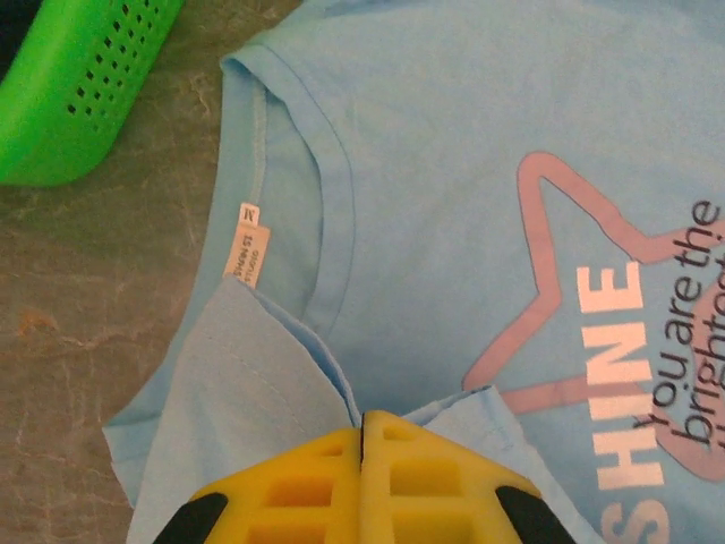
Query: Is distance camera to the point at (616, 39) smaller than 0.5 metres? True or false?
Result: true
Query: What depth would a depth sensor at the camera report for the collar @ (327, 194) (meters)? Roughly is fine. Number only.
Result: 0.22
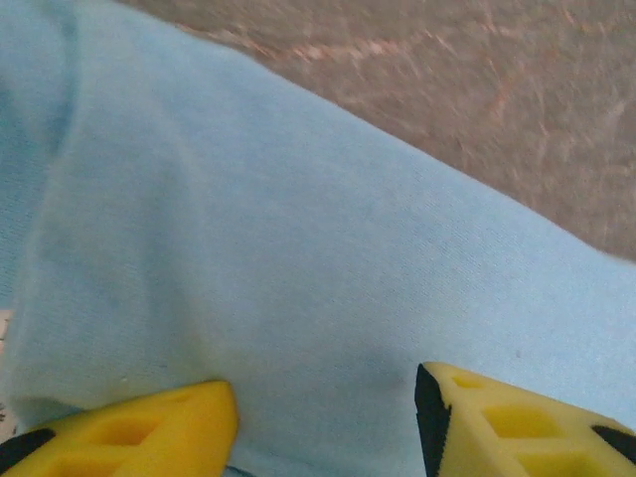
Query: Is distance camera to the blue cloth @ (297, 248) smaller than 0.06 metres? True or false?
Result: false
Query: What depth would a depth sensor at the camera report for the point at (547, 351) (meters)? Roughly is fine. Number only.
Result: 0.12
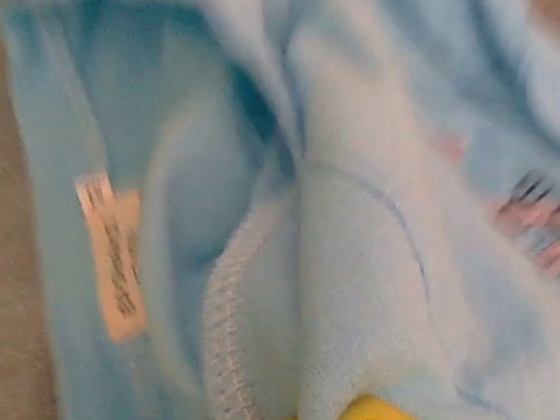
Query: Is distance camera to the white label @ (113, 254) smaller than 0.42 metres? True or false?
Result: true
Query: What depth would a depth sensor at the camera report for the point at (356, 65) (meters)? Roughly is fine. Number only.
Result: 0.20
